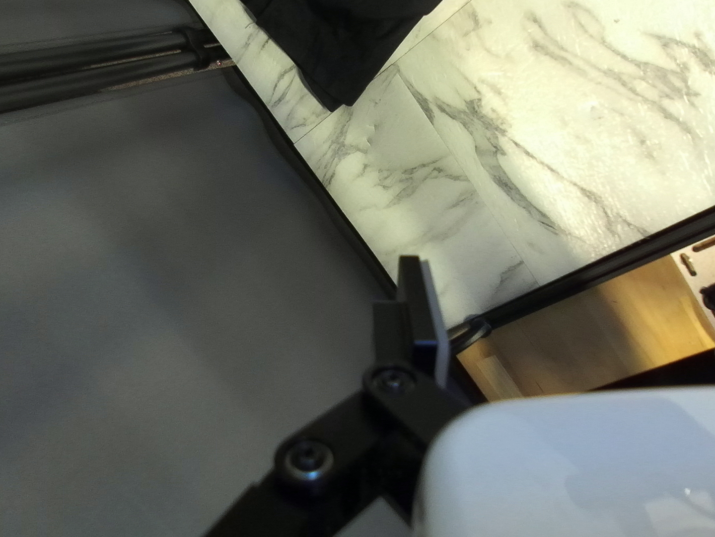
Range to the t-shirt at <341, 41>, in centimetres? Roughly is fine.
It's about 60 centimetres away.

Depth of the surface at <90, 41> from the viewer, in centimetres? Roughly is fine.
I'd estimate 52 centimetres.

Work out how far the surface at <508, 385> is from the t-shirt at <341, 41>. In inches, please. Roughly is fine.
Best guess: 19 inches.

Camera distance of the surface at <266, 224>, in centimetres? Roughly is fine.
That's 60 centimetres.

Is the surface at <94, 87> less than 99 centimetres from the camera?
Yes.

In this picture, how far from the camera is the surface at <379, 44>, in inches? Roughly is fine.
About 23 inches from the camera.

